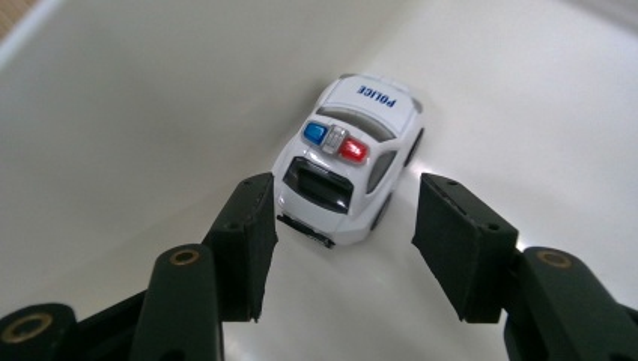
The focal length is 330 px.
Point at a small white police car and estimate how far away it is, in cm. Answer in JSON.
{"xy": [342, 161], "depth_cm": 10.9}
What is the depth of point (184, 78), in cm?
8.8
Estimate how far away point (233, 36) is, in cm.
9.1
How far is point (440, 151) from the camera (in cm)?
13.2
